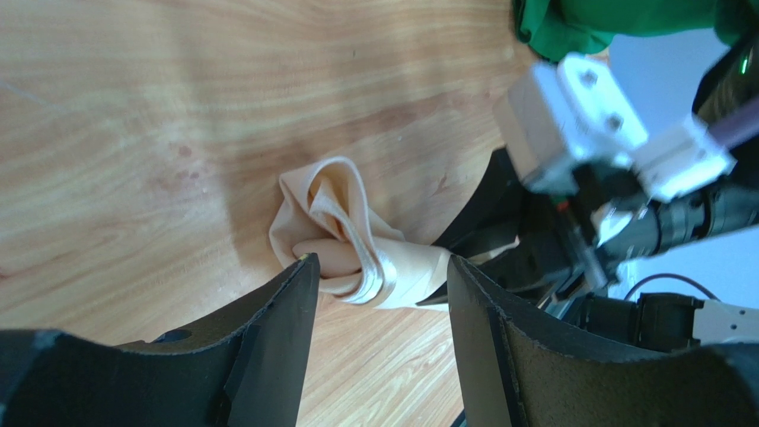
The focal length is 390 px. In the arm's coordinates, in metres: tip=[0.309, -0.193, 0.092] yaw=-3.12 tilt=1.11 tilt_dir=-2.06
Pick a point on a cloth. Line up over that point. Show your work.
Cloth: at (383, 271)
Going straight down, the gripper lands at: (280, 254)
Error right in the picture ≈ 0.028 m
Error up in the picture ≈ -0.007 m
Picture right, in the arm's axes = (cos(yaw), sin(yaw)) = (cos(-3.12), sin(-3.12)) = (-1.000, -0.022)
Picture up, in the arm's axes = (-sin(yaw), cos(yaw)) = (0.022, -1.000)
Move = error right · picture right + error up · picture up = 0.028 · (-1.000, -0.022) + (-0.007) · (0.022, -1.000) = (-0.028, 0.006) m
Goal = tip + move = (0.309, -0.193) + (-0.028, 0.006) = (0.281, -0.187) m
Distance to move = √((-0.028)² + 0.006²) = 0.029 m
Lined up already (within 0.02 m)? 0.029 ≥ 0.02, so no
